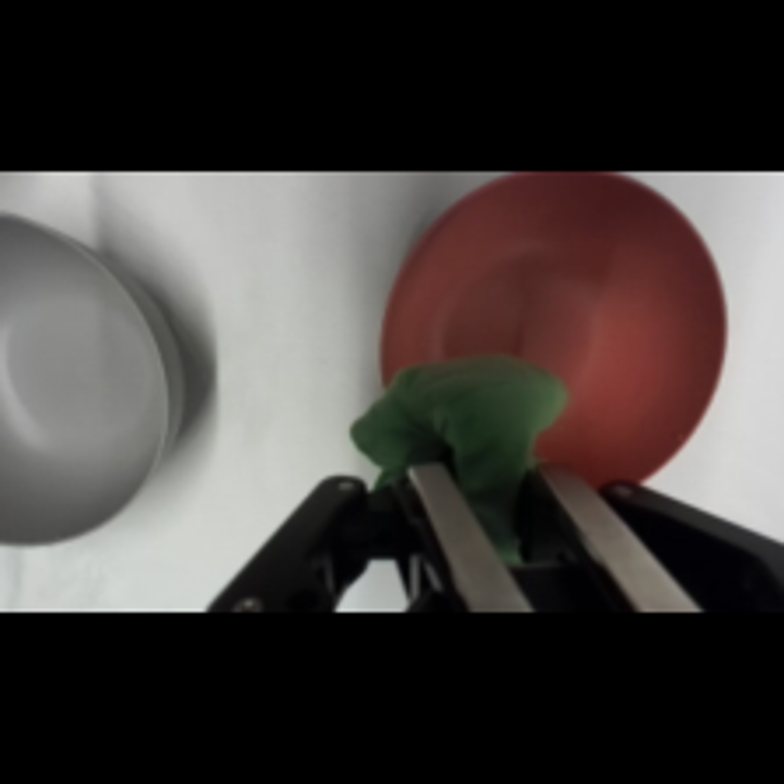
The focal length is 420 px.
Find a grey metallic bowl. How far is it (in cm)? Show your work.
Pixel: (92, 372)
Edges: (90, 530), (91, 257)
Apparent size = sqrt((91 - 90)^2 + (530 - 257)^2) = 273 px
Physical size ≈ 16.1 cm
Depth = focal length * physical size / apparent size = 420 * 16.1 / 273 = 24.8 cm
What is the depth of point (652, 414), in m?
0.244
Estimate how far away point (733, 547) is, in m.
0.089
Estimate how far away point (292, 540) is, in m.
0.091
